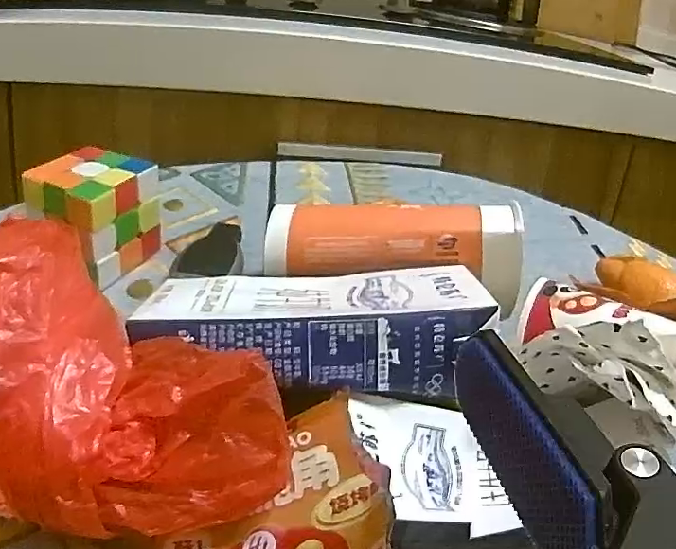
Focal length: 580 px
How far away does the surface at column 406, row 61 sit from the point where this was shot? I need it in inches.
Answer: roughly 17.5 in
How far away does the surface at column 42, row 58 sit from the point where this was shot? I need it in inches.
Answer: roughly 15.2 in
How far away does the surface at column 142, row 379 sit from the point where this was shot? I need it in inches.
Answer: roughly 6.7 in
How far away does the surface at column 186, row 486 sit from the point where this was shot? I need it in inches.
Answer: roughly 6.1 in
How far away does the surface at column 207, row 197 sit from the point where this was shot? I need it in inches.
Answer: roughly 15.7 in
